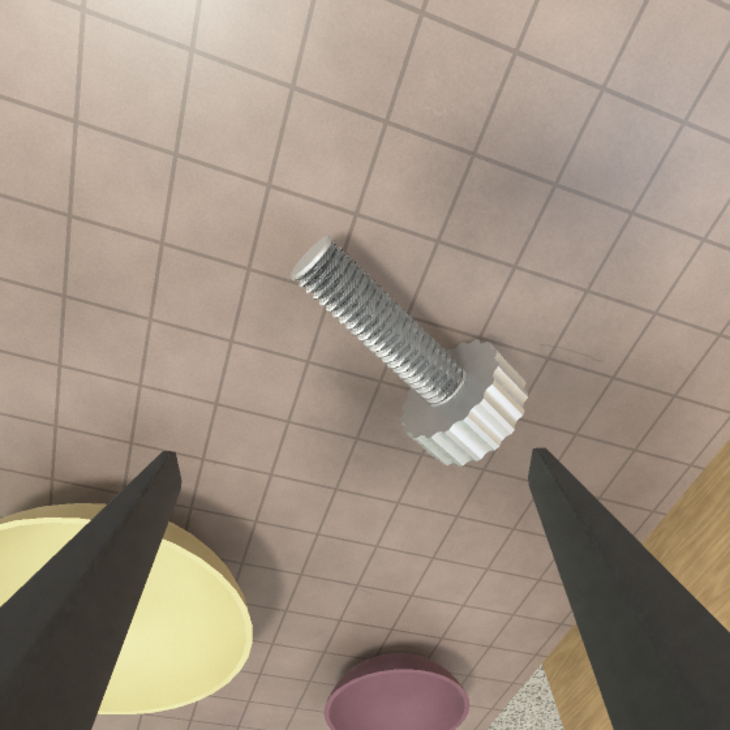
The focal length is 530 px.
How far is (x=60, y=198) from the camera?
0.189 metres

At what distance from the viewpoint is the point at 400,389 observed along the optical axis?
0.235 meters

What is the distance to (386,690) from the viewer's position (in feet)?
1.138

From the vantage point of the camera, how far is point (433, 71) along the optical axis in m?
0.174

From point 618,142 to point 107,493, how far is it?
26.7cm

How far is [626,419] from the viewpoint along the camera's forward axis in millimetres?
248

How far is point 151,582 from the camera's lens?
286 millimetres

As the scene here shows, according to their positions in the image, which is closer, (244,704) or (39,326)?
(39,326)

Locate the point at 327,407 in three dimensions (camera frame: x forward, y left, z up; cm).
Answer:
(23.9, 1.7, -1.9)

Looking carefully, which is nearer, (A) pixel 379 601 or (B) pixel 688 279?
(B) pixel 688 279

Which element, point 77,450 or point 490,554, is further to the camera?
point 490,554

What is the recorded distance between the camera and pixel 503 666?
346 millimetres

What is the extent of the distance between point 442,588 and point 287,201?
0.755 feet

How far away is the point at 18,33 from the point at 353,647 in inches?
13.31

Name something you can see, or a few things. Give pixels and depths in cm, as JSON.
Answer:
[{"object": "bolt", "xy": [449, 389], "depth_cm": 19.8}, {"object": "bowl", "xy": [170, 619], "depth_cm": 29.9}]

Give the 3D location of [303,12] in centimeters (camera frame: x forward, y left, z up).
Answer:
(16.5, 1.9, 10.9)

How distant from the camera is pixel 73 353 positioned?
220 mm

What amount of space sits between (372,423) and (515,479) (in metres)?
0.081
